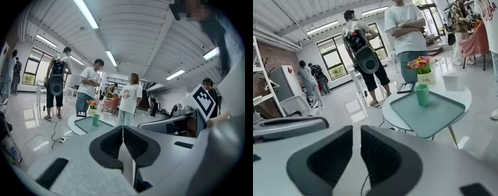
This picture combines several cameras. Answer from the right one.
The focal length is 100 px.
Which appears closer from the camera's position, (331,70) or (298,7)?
(298,7)

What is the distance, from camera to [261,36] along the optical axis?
4.214 feet

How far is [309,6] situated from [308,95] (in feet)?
8.38

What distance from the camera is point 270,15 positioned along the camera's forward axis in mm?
1209

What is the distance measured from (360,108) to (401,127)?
1896 mm

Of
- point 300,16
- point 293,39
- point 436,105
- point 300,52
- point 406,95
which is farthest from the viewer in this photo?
point 300,52

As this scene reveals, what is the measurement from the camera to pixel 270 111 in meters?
1.26

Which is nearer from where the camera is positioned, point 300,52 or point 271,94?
point 271,94

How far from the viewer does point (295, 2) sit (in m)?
1.35

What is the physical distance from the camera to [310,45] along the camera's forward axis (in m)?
3.46

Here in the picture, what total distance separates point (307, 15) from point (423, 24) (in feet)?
10.84

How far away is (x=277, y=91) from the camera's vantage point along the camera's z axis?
5.527 ft

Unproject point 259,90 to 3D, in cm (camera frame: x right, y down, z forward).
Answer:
(-200.6, 0.4, 119.4)

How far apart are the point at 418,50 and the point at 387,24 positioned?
1.276 feet

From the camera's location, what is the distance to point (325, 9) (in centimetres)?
229.7

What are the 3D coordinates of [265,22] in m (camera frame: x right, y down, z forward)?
(-2.775, -1.807, 1.321)

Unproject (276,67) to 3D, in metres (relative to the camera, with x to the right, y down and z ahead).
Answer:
(-2.819, -0.749, 2.107)

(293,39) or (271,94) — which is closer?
(271,94)

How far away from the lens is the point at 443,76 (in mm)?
544

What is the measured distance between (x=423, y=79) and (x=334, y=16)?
3708 millimetres

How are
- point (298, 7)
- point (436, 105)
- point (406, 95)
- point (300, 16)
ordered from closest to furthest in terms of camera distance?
point (436, 105)
point (406, 95)
point (298, 7)
point (300, 16)

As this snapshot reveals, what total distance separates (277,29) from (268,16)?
2.782 feet

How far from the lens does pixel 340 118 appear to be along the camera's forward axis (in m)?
2.10
